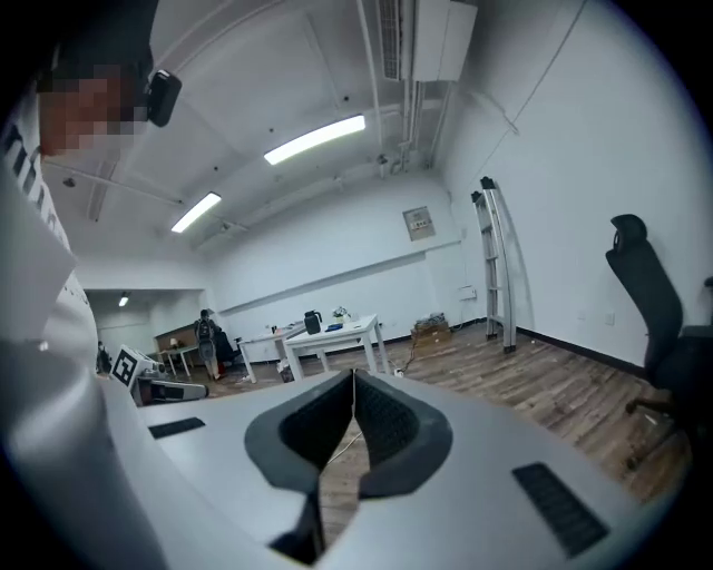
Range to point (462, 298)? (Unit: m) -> Roughly 2.632 meters
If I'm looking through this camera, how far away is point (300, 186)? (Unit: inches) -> Roughly 107.6 inches
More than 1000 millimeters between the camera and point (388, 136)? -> Yes
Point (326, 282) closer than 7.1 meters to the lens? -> Yes
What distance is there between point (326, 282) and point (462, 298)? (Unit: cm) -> Roughly 244.3 centimeters
